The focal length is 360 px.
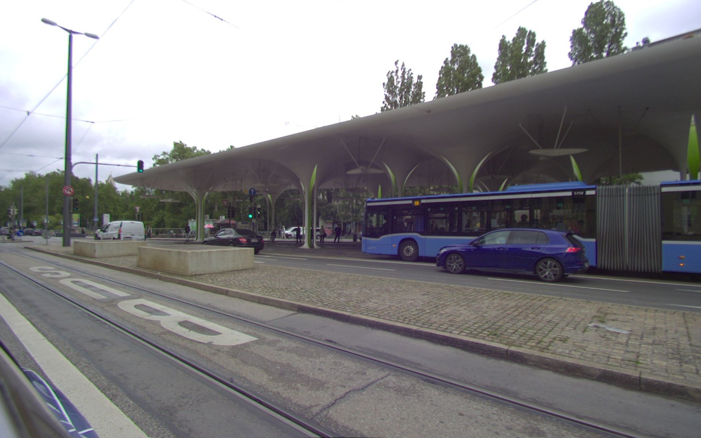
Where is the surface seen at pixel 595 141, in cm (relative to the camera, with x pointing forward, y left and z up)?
(2090, -1439, 426)

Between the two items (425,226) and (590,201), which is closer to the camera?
(590,201)

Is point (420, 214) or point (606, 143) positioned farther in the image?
point (606, 143)

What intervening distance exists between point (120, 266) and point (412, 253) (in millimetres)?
11032

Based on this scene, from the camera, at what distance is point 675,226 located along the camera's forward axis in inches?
408

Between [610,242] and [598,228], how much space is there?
51cm

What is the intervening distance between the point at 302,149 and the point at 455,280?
15.5m

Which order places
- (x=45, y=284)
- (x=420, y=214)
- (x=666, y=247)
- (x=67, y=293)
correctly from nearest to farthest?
(x=67, y=293)
(x=45, y=284)
(x=666, y=247)
(x=420, y=214)

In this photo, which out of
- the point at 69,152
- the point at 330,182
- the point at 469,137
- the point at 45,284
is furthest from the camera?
the point at 330,182

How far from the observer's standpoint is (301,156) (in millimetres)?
23926

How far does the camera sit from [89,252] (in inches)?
626

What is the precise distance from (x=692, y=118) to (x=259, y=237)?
19.1 metres

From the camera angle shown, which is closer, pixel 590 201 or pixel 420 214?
pixel 590 201

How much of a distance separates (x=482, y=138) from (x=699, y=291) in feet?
39.7

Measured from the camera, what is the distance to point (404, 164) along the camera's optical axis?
2469 cm

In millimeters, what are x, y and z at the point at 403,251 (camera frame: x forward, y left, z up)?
(16195, -2607, -1452)

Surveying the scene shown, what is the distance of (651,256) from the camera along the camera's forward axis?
35.3 feet

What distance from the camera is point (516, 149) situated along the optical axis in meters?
24.1

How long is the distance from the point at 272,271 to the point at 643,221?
36.5 ft

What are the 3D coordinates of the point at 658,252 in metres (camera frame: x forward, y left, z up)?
(10.67, -9.19, -0.97)

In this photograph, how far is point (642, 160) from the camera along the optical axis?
29576 millimetres

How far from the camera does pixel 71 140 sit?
24199 millimetres

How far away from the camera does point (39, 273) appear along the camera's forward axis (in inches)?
448
